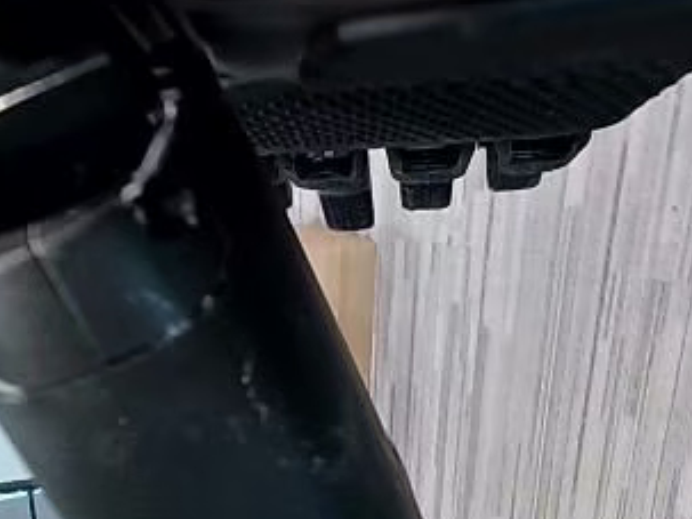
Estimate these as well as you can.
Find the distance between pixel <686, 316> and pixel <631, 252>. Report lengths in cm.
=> about 11.3 cm
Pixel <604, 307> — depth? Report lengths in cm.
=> about 92.1 cm
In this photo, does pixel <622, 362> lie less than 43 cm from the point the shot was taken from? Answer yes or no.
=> no
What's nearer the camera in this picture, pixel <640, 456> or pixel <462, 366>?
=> pixel <640, 456>
